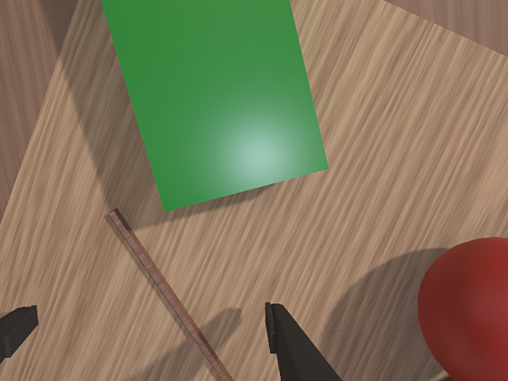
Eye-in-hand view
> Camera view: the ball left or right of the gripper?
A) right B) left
A
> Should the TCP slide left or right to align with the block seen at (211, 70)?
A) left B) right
B
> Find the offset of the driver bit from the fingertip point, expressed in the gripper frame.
right 0.4 centimeters, up 0.0 centimeters and forward 1.0 centimeters
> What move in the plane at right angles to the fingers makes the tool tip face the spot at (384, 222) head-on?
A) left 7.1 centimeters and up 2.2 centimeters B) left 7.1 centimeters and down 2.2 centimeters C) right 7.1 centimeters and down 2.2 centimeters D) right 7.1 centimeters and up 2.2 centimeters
D
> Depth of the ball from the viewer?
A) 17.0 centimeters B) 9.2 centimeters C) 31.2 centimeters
B
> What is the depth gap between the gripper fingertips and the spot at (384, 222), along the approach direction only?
1.3 centimeters
